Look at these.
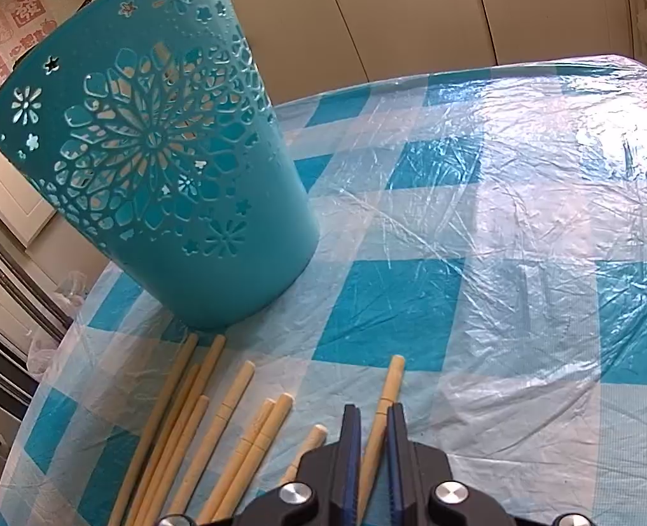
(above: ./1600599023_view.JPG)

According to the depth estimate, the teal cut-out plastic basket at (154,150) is 5.2 in from the camera.
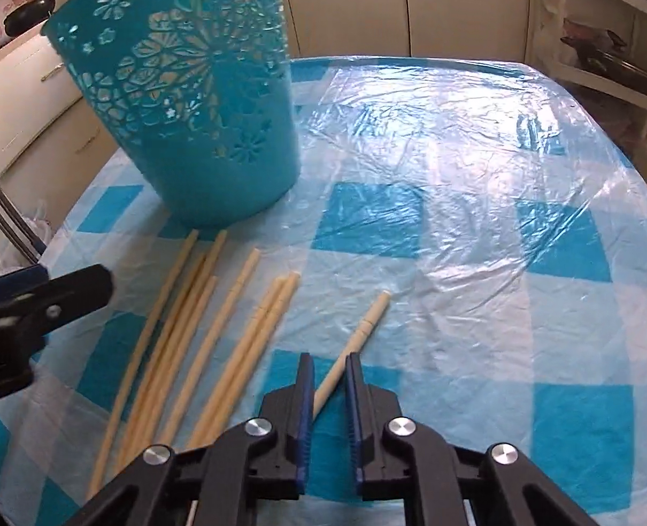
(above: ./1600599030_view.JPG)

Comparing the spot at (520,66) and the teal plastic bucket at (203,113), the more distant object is the spot at (520,66).
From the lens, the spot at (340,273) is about 6.2 in away.
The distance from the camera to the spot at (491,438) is 3.8 in.
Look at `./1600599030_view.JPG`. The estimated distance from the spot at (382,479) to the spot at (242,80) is 6.4 in.
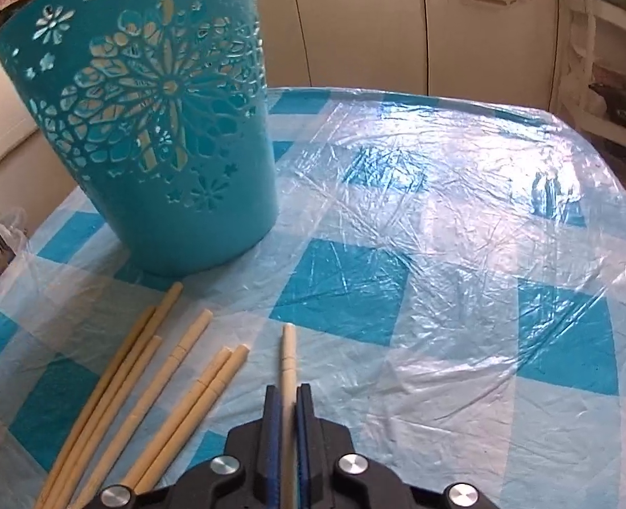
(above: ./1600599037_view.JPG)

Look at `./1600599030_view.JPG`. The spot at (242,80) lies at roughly 5.3 in from the camera.
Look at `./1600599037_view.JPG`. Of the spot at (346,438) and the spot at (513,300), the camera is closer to the spot at (346,438).
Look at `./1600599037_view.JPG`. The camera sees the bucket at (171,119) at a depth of 4.8 in.
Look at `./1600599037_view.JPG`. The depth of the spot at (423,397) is 4.6 in.
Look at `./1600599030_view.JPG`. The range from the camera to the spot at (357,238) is 6.7 in.
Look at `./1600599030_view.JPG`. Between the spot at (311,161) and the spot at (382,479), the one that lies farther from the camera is the spot at (311,161).
